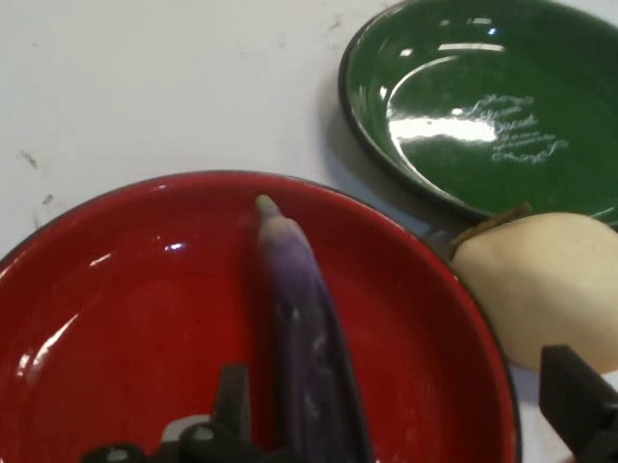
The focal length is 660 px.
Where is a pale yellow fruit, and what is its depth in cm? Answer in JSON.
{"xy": [546, 287], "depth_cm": 29.0}
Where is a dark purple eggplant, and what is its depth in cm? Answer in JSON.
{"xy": [307, 351], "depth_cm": 28.9}
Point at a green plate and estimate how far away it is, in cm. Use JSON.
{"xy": [486, 103], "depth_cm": 44.5}
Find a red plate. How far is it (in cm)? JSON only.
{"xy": [104, 327], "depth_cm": 32.6}
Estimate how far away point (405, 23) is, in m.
0.454
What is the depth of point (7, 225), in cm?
36.4
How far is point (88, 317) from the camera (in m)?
0.328
